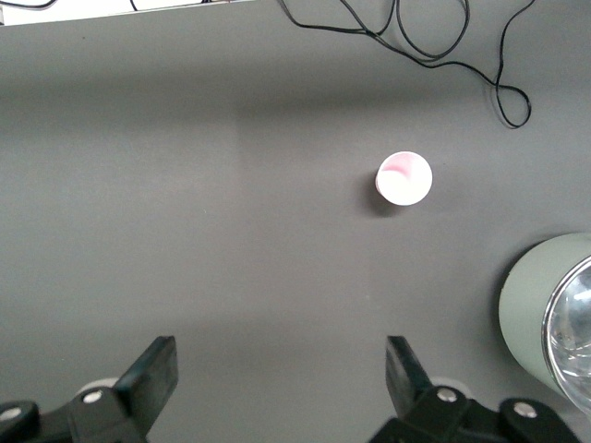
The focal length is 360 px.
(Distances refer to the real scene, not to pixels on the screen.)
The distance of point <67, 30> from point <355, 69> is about 493 millimetres.
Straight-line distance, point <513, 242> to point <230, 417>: 559 millimetres.
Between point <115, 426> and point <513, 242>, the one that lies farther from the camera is point <513, 242>.
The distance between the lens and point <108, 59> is 601 millimetres.
